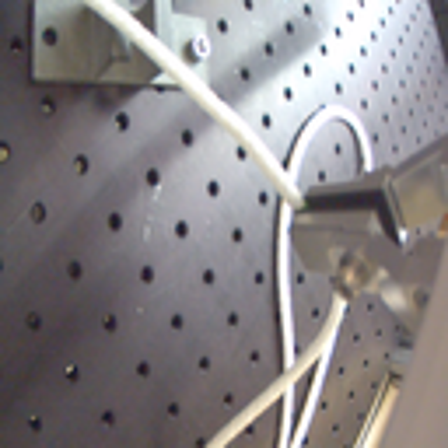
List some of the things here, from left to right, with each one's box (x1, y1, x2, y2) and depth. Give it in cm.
1. metal bracket: [32, 0, 206, 88], 14.1 cm
2. silver screw: [189, 35, 210, 63], 17.7 cm
3. white cable: [276, 105, 374, 448], 24.2 cm

